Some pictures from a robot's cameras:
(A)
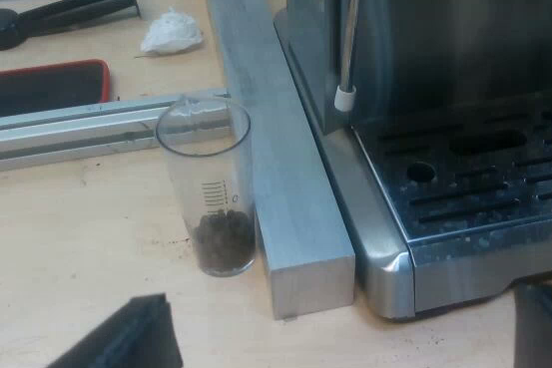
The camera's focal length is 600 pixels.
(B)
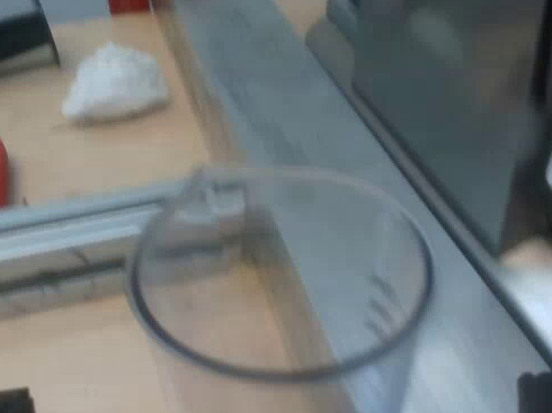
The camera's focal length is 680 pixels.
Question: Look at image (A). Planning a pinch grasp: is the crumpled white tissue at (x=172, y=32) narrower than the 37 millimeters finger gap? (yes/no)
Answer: no

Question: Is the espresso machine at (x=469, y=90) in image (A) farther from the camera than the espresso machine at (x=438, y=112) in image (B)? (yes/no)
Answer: yes

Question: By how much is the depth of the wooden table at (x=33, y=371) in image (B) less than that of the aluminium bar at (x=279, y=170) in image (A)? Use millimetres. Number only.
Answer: 151

